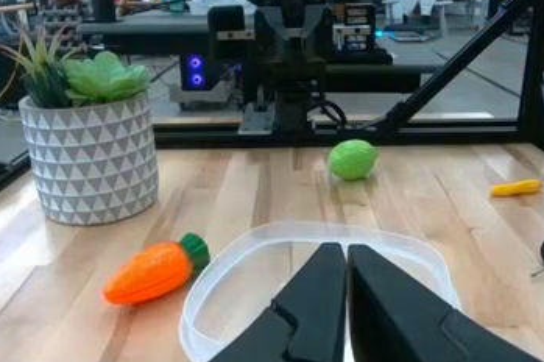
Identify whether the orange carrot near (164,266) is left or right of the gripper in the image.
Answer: left
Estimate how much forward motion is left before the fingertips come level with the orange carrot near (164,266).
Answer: 26.7 cm
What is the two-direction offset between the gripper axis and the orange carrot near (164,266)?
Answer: 12.2 cm to the left, 15.5 cm down
